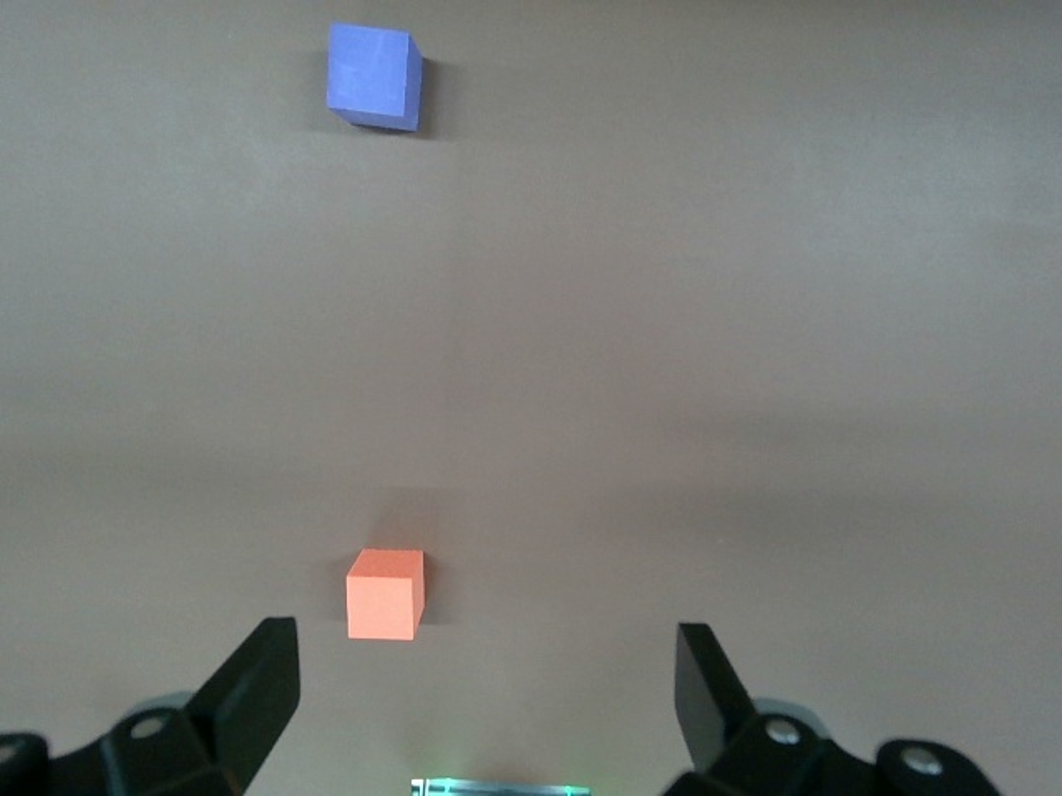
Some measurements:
- Before I pick it up, is the orange block near (x=385, y=594) wider than 1 inch?
- Yes
- the purple block near (x=374, y=75) or the orange block near (x=385, y=594) nearer to camera
- The purple block
